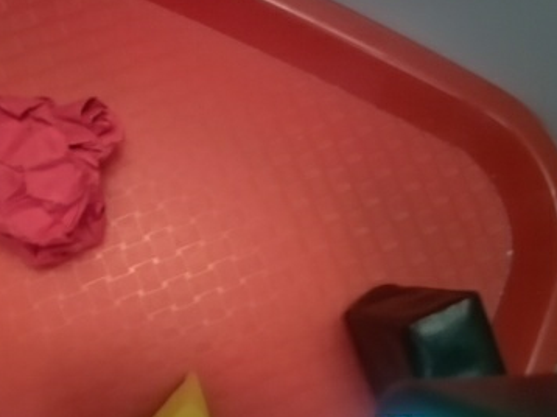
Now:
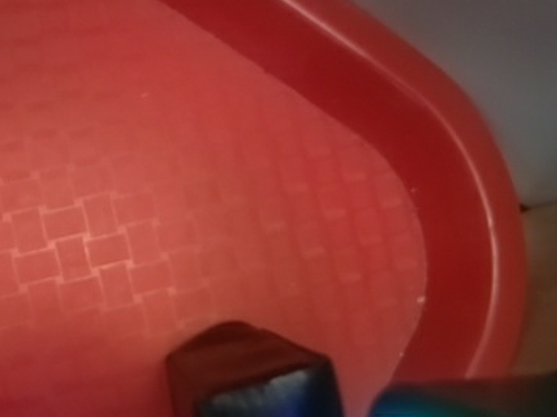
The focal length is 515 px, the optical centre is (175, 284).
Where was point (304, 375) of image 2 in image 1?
[466, 302]
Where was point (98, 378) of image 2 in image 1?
[297, 337]
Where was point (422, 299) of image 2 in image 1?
[510, 252]
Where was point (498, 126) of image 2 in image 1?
[549, 122]
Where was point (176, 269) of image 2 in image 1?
[338, 255]
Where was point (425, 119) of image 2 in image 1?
[497, 125]
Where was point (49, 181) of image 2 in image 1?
[245, 207]
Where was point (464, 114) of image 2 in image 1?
[523, 118]
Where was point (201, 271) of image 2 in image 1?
[355, 254]
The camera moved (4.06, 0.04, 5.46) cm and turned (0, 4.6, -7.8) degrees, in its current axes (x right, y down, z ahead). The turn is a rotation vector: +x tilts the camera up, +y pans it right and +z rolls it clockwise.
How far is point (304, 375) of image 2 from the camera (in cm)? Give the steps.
In image 1: (466, 302)
Lens distortion: too large to triangulate
Estimated depth ≈ 7.4 cm
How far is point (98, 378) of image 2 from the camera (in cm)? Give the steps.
In image 1: (297, 337)
Lens distortion: small
Without the rotation = (297, 337) rotated by (0, -4.6, 7.8) degrees = (246, 349)
Parallax in x = 246 − 98 = 148 px
Pixels from centre = 246 − 175 = 71 px
Depth = (focal length × move right − pixels from centre × move ahead) ÷ parallax = (515 × 4.06 − 71 × 5.46) ÷ 148 = (2090.9 − 387.66) ÷ 148 = 1703.24 ÷ 148 = 11.5 cm
